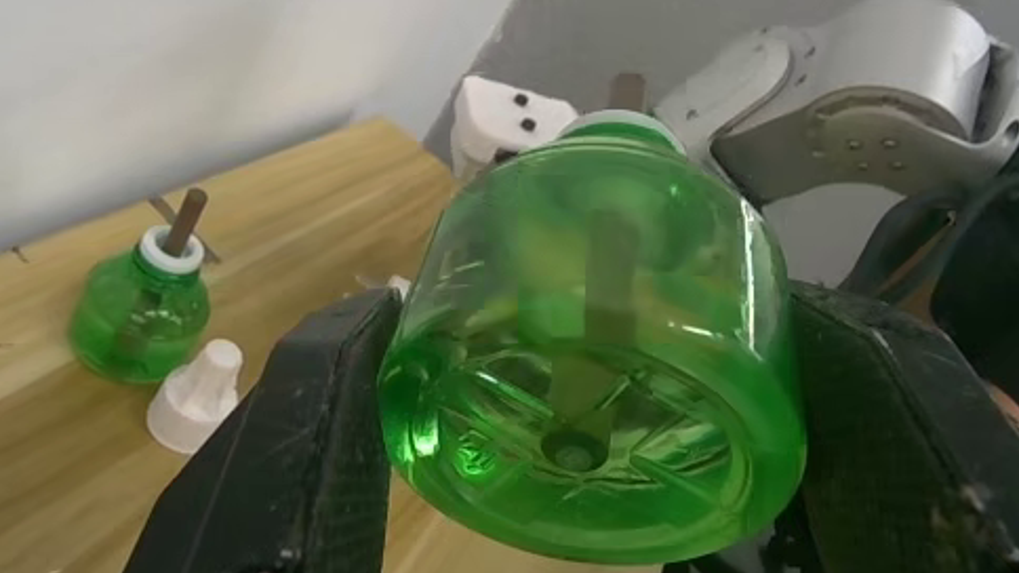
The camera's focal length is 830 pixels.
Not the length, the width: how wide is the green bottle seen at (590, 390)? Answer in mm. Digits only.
42
